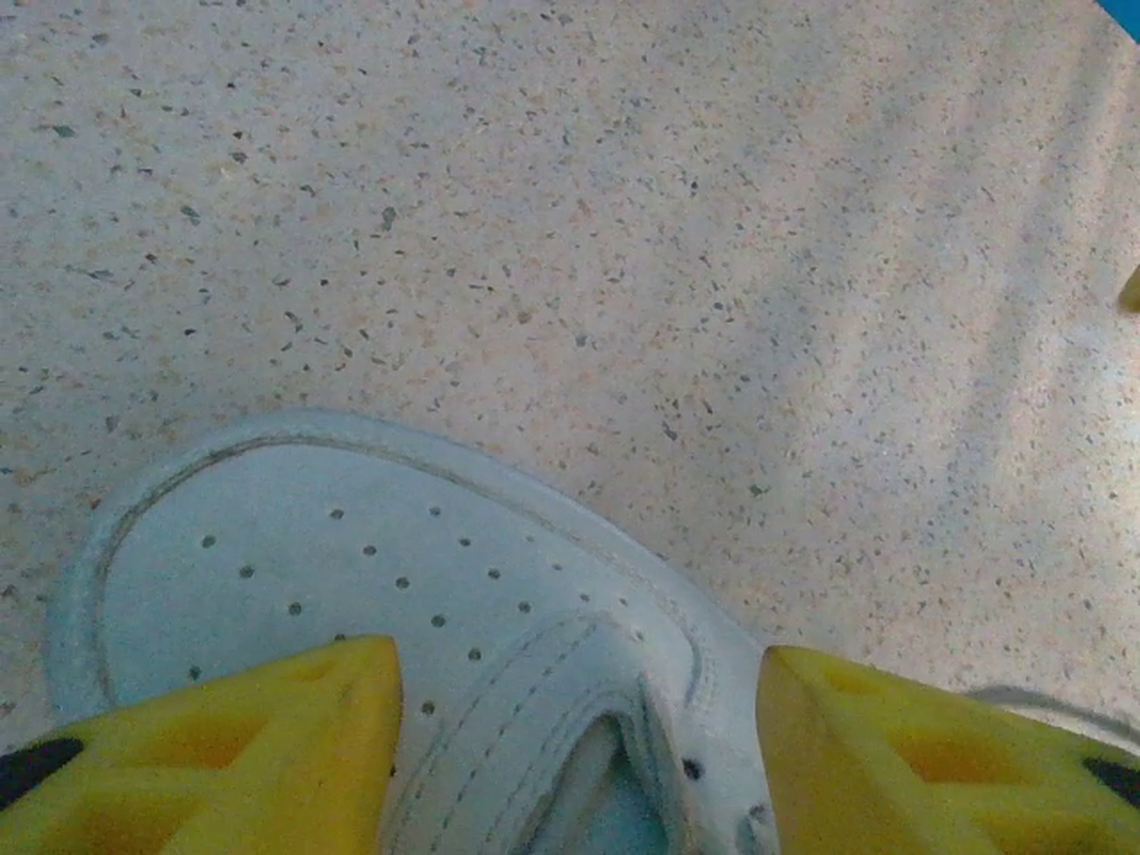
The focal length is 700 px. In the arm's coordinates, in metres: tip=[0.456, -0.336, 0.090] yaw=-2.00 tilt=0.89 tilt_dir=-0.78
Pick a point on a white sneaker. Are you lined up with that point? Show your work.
White sneaker: at (579, 686)
Where the gripper would land if lowered vertically: (560, 680)
Gap right in the picture ~ 0.004 m
Gap up in the picture ~ -0.001 m
Picture right, in the arm's axes = (cos(yaw), sin(yaw)) = (cos(-2.00), sin(-2.00)) = (-0.416, -0.909)
Picture up, in the arm's axes = (-sin(yaw), cos(yaw)) = (0.909, -0.416)
Move = gap right * picture right + gap up * picture up = 0.004 * (-0.416, -0.909) + (-0.001) * (0.909, -0.416) = (-0.003, -0.003) m
Target = tip + move = (0.456, -0.336) + (-0.003, -0.003) = (0.453, -0.339) m
Length of the move = sqrt((-0.003)**2 + (-0.003)**2) = 0.004 m
Lined up (within 0.02 m)? 0.004 < 0.02, so yes
